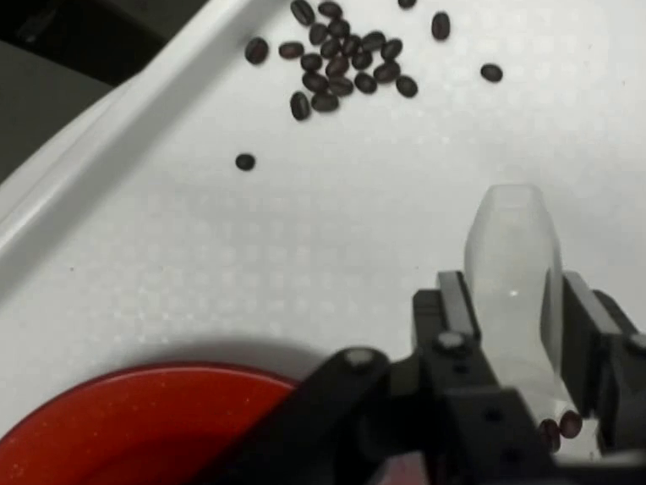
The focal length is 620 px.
The distance between the lens and the red plate at [105, 439] is 29.2cm.
As the crow flies, the surface at [71, 300] to the red plate at [105, 439] is 6.8cm.
Judging by eye, the surface at [411, 75] is 27.9cm from the camera.
From the lens, the surface at [177, 293] is about 30.4cm away.
Looking through the camera, the surface at [171, 82] is about 28.3cm away.
The range from the camera to the surface at [537, 10] is 26.8cm.
